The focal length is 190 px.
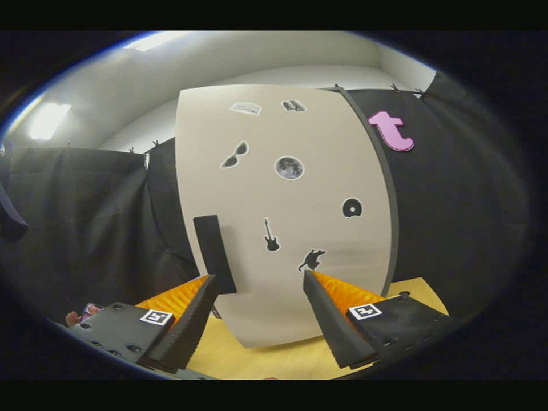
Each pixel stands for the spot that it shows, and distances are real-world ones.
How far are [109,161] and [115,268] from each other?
0.789m

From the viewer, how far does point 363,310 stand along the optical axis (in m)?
0.074

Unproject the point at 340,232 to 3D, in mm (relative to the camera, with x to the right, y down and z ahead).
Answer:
(96, 43, 255)

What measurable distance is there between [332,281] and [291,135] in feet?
0.729

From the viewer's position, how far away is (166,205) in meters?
0.972

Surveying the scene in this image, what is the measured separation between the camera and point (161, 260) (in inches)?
35.95

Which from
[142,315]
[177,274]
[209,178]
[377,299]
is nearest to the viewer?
[142,315]

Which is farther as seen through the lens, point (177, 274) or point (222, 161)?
point (177, 274)

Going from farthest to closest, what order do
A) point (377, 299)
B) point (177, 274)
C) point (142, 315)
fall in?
1. point (177, 274)
2. point (377, 299)
3. point (142, 315)

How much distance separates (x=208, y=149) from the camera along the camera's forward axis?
23.7cm

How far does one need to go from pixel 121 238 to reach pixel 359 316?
1.216m

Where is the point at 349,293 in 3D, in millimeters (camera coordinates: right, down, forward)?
(50, 64, 102)

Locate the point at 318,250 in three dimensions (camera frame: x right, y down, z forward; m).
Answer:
(0.064, 0.072, 0.253)

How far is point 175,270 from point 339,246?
1.000 m

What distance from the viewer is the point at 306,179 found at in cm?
25.2

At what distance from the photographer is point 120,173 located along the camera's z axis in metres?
0.917

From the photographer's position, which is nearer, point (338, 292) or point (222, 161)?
point (338, 292)

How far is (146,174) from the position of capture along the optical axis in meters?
1.077

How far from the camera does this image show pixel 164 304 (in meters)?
0.081

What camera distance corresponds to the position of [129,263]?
81.2 centimetres

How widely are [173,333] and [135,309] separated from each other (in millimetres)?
26

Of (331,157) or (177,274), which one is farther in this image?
(177,274)

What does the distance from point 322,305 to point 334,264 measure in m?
0.172
